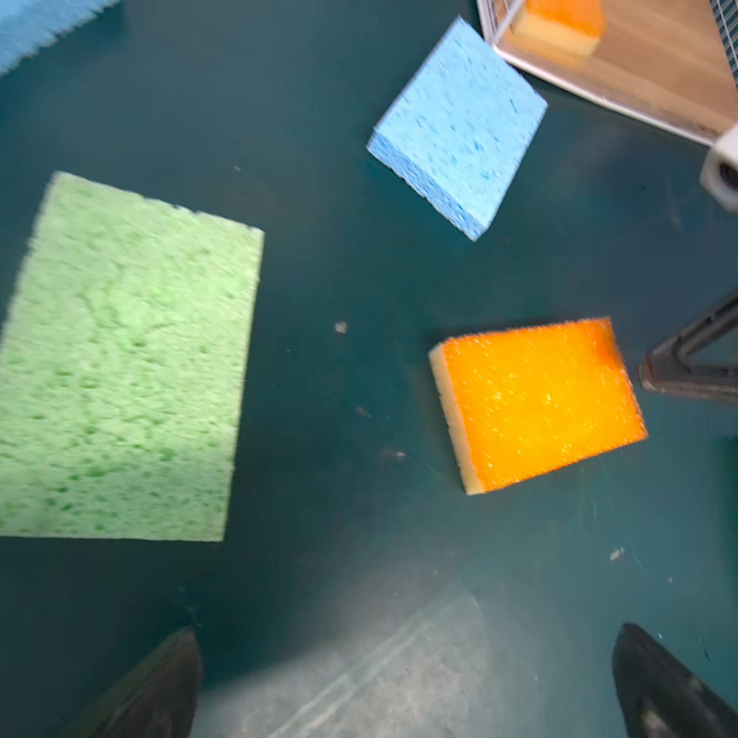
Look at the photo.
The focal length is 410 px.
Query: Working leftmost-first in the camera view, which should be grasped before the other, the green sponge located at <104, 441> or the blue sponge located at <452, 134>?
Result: the green sponge
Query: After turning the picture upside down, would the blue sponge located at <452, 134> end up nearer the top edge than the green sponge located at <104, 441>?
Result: no
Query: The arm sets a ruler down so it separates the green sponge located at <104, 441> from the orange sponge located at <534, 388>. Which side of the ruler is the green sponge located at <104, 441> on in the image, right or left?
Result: left
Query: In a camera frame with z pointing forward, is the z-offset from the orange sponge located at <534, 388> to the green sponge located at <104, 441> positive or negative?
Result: negative
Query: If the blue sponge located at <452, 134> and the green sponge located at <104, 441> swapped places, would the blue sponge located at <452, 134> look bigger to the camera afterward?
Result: yes
